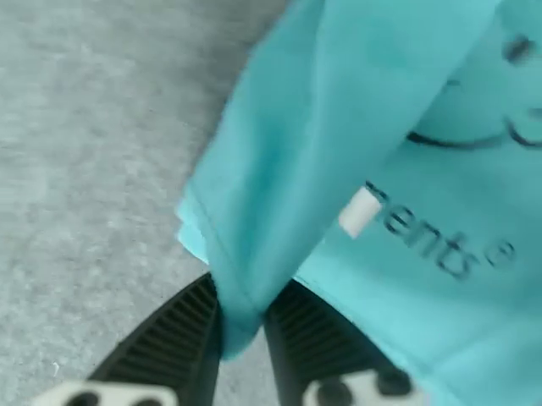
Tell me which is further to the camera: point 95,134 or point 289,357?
point 95,134

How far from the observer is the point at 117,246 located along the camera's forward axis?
217mm

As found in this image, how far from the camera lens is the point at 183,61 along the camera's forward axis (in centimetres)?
18.7

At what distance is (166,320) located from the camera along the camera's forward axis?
99mm

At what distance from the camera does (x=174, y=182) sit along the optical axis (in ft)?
0.662

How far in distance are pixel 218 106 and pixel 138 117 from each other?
0.146 feet

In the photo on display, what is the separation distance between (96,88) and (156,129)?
0.040 meters

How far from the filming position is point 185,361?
0.286 feet

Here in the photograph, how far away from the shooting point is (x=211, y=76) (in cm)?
18.6

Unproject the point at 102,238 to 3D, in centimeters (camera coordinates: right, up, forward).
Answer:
(-9.5, -1.9, 21.8)

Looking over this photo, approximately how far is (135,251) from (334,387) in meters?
0.166

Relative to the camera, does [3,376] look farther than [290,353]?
Yes

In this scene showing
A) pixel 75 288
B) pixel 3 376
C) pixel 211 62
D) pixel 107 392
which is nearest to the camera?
pixel 107 392

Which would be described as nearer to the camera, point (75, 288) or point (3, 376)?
point (75, 288)

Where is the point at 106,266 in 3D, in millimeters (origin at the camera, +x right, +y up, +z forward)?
(-95, -36, 222)

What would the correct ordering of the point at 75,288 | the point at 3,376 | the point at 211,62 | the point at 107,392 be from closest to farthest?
the point at 107,392
the point at 211,62
the point at 75,288
the point at 3,376

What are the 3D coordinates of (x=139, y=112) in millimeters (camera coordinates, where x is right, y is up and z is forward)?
(-68, 47, 198)

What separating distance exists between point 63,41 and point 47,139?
54 millimetres

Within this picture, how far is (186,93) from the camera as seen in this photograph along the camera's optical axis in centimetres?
19.0

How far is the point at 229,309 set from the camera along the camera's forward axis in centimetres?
11.5

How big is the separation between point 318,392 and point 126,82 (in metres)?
0.177

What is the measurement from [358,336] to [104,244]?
0.561ft

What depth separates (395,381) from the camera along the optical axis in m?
0.076
